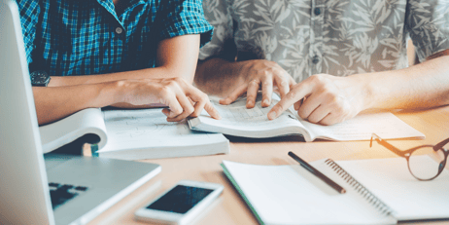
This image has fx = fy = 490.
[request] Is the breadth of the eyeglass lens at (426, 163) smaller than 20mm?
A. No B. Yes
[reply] A.
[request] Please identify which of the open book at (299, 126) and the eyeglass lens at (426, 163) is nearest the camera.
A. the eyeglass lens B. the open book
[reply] A.
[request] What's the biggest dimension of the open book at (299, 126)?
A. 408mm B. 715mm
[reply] A.
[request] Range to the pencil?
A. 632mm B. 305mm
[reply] A.
